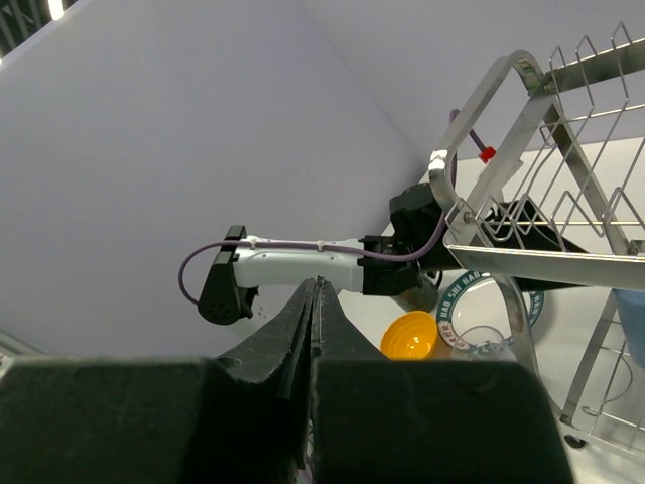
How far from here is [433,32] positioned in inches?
34.35

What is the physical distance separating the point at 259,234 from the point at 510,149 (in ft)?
2.351

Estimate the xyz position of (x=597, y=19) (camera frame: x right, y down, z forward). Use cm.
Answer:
(44.9, -37.1, 66.0)

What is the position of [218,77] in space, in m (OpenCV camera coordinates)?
(-0.268, -0.388, 0.941)

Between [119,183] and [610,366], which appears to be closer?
[610,366]

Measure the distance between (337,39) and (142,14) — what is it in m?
0.483

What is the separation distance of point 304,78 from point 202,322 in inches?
26.86

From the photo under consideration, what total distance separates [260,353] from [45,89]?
3.080 ft

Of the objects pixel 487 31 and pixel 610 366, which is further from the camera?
pixel 487 31

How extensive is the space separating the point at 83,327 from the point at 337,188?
0.696m

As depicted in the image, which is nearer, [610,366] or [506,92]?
[610,366]

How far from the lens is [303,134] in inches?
41.84

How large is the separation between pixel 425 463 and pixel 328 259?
1.640 feet

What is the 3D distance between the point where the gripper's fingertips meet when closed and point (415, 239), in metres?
0.366

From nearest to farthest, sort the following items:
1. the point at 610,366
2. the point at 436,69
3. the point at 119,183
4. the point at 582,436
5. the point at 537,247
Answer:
the point at 537,247 → the point at 582,436 → the point at 610,366 → the point at 119,183 → the point at 436,69

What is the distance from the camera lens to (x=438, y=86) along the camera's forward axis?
98.1 cm

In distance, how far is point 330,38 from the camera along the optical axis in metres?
1.085

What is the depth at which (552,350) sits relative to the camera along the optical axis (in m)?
0.596

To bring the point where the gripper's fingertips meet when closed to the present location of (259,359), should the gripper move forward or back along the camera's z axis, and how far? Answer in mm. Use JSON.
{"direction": "back", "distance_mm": 73}

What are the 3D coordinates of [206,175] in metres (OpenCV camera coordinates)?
(-0.294, -0.151, 0.935)

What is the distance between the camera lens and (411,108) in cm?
110.4

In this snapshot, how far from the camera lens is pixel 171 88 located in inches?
35.03

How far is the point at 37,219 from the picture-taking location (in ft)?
2.520

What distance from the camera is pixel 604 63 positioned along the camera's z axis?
1.242ft

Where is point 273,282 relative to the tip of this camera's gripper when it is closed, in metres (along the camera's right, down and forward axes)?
(-0.073, 0.041, 0.394)

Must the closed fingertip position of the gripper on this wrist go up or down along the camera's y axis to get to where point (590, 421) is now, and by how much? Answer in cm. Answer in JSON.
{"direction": "down", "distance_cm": 21.6}

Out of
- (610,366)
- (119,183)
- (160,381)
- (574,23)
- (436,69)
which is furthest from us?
(436,69)
